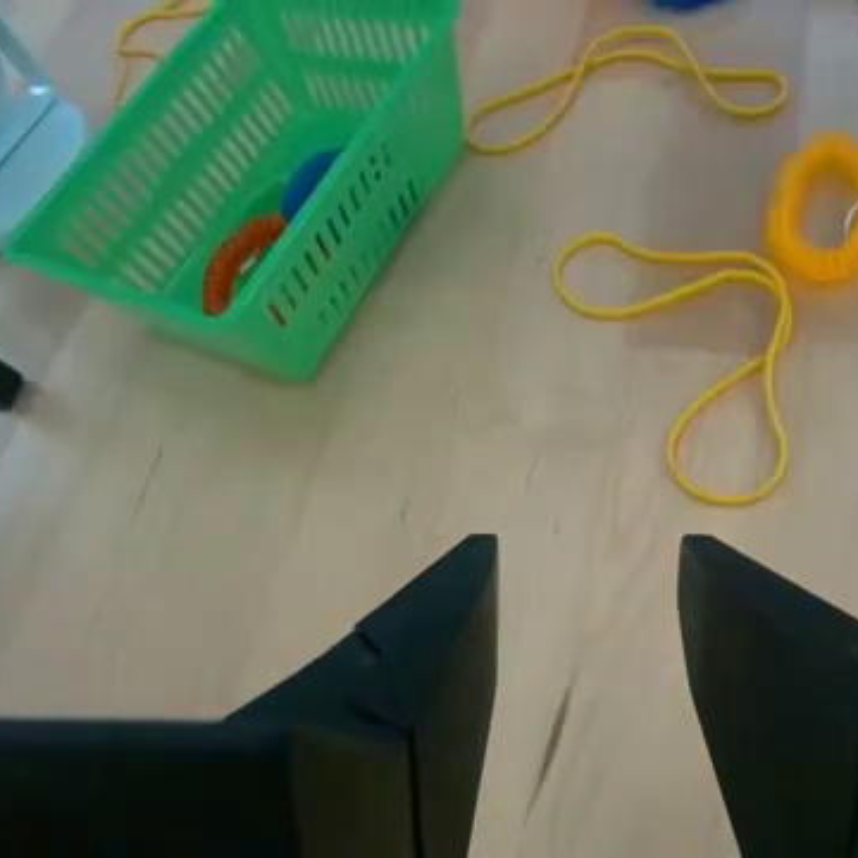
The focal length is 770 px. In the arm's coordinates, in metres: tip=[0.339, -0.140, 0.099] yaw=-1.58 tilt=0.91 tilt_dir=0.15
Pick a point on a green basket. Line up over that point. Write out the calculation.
Green basket: pixel (294, 79)
Where the gripper would land: (639, 721)
Gap right in the image: about -0.125 m
Gap up in the image: about 0.269 m
Image right, in the arm's axes = (cos(yaw), sin(yaw)) = (cos(-1.58), sin(-1.58)) = (-0.009, -1.000)
Image up, in the arm's axes = (-sin(yaw), cos(yaw)) = (1.000, -0.009)
Move = gap right * image right + gap up * image up = -0.125 * (-0.009, -1.000) + 0.269 * (1.000, -0.009) = (0.270, 0.123) m
Goal = tip + move = (0.339, -0.140) + (0.270, 0.123) = (0.609, -0.017) m
Length of the move = sqrt(0.270^2 + 0.123^2) = 0.297 m
Lined up before the move (within 0.02 m)? 0.297 >= 0.02, so no
